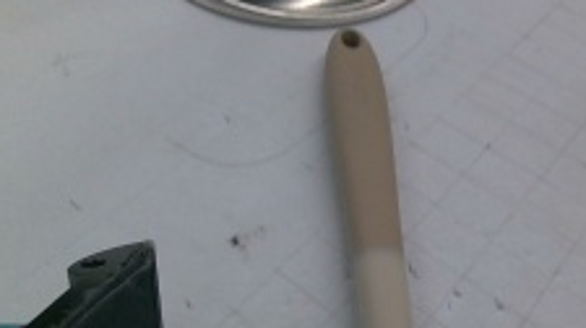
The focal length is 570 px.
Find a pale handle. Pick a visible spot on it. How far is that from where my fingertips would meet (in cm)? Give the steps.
Where the fingertips would meet: pixel (384, 281), depth: about 11.4 cm
Pale handle: pixel (358, 108), depth: about 21.0 cm
Ahead = object depth - fingertip depth = 21.0 - 11.4 = 9.6 cm
Right of the fingertips: about -0.2 cm
Down from the fingertips: about -5.8 cm
Total distance = sqrt(ahead^2 + right^2 + down^2) = sqrt(9.6^2 + (-0.2)^2 + (-5.8)^2) = 11.2 cm
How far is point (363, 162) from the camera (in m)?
0.19
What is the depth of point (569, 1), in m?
0.29
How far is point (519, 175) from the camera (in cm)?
21.8
